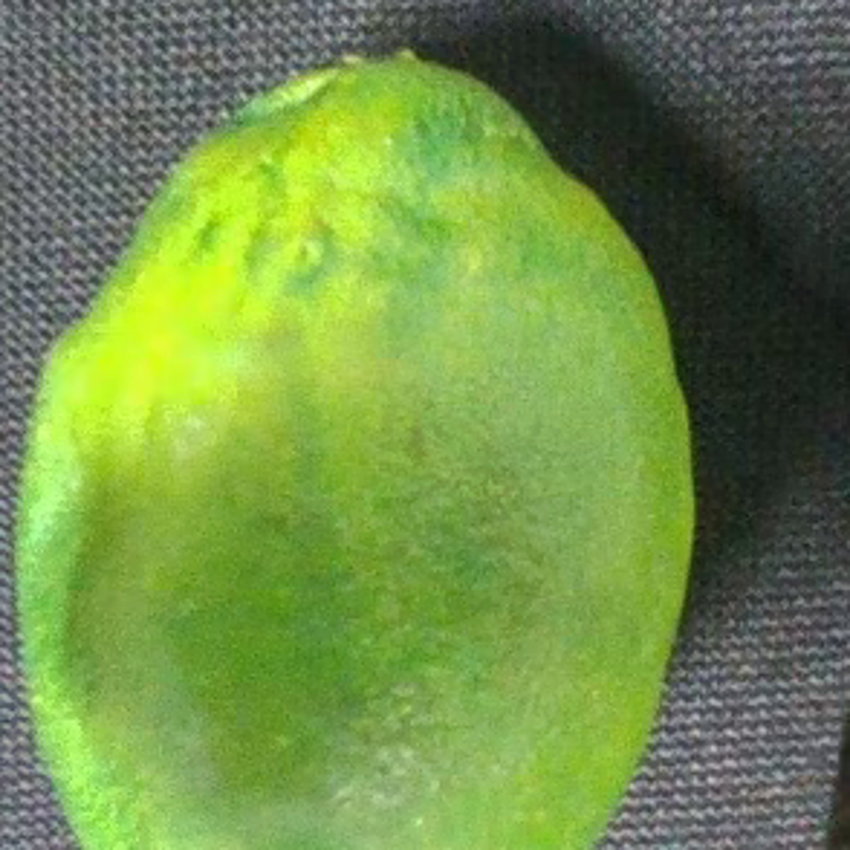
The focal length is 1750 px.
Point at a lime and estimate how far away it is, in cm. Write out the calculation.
Position in the image: (357, 510)
Opposite edges: (51, 360), (659, 676)
Span in pixels = sqrt((659 - 51)**2 + (676 - 360)**2) = 685 px
Real span ~ 6.1 cm
Depth = focal length * real span / span in pixels = 1750 * 6.1 / 685 = 15.6 cm
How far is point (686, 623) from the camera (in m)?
0.199
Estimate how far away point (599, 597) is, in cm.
14.8
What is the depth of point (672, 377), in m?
0.158
